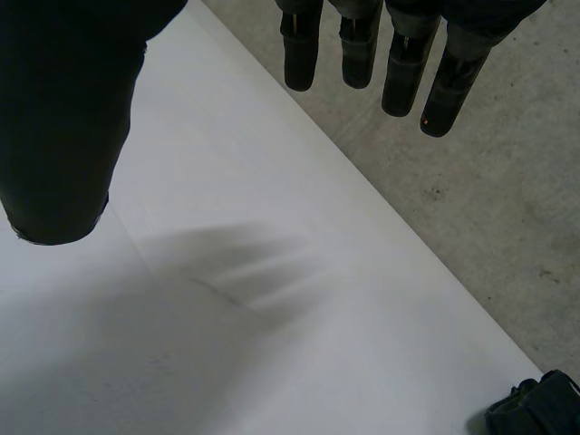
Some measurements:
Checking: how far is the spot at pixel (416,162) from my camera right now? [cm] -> Approximately 63.8 centimetres.
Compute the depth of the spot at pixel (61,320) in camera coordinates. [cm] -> Approximately 14.4 centimetres.
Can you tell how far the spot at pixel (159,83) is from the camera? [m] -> Approximately 0.361 metres.
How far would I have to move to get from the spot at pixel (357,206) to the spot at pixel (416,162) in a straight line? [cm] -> Approximately 20.2 centimetres.
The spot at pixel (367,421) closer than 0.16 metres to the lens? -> No.
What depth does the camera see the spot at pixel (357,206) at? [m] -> Approximately 0.508 metres.
